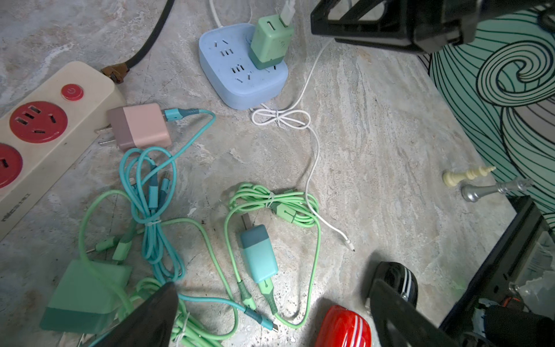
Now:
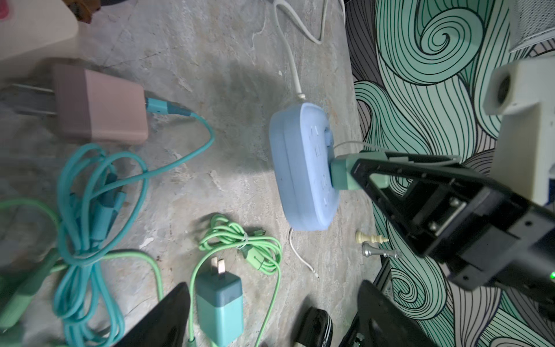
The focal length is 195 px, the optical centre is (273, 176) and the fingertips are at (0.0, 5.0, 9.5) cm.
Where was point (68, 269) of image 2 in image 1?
[145, 230]
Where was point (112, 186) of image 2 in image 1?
[154, 172]
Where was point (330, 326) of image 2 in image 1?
[412, 281]
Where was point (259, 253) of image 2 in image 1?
[289, 208]
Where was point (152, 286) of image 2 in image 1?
[202, 242]
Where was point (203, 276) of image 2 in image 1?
[240, 232]
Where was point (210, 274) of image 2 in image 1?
[245, 229]
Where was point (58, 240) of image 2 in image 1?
[132, 211]
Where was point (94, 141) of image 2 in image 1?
[137, 147]
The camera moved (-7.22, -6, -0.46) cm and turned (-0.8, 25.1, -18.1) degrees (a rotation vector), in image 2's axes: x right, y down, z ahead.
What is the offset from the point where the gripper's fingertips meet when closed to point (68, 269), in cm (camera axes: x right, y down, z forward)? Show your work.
Match in image 1: (145, 230)
Lens distortion: small
Corrected for the turn = (145, 230) rotated by (0.8, -25.1, 18.1) degrees = (-63, 172)
Parallax in x = -63 - 68 = -131 px
Pixels from centre = -63 - 273 = -336 px
Depth = (focal length · move right - pixels from centre · move ahead) / parallax = (195 · (-7.22) - (-336) · (-0.46)) / (-131) = (-1407.9 - 154.56) / (-131) = -1562.46 / (-131) = 11.9 cm
Right of the camera ≈ -12.6 cm
Down from the camera ≈ 5.3 cm
Offset = (right, down, depth) - fingertips = (-12.6, 5.3, 11.9) - (0.0, 5.0, 9.5) = (-12.6, 0.3, 2.4) cm
Would the fingertips close on that exact spot? no
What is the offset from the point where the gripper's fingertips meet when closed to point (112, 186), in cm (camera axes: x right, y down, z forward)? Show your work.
Match in image 1: (154, 172)
Lens distortion: small
Corrected for the turn = (154, 172) rotated by (0.8, -25.1, 18.1) degrees = (-6, 92)
Parallax in x = -6 - 112 = -118 px
Pixels from centre = -6 - 273 = -279 px
Depth = (focal length · move right - pixels from centre · move ahead) / parallax = (195 · (-7.22) - (-279) · (-0.46)) / (-118) = (-1407.9 - 128.34) / (-118) = -1536.24 / (-118) = 13.0 cm
Right of the camera = (x - centre x) · depth / focal length = (112 - 273) · 13.0 / 195 = -10.7 cm
Down from the camera = (y - centre y) · depth / focal length = (186 - 176) · 13.0 / 195 = 0.7 cm
Offset = (right, down, depth) - fingertips = (-10.7, 0.7, 13.0) - (0.0, 5.0, 9.5) = (-10.7, -4.3, 3.5) cm
Would the fingertips close on that exact spot? no
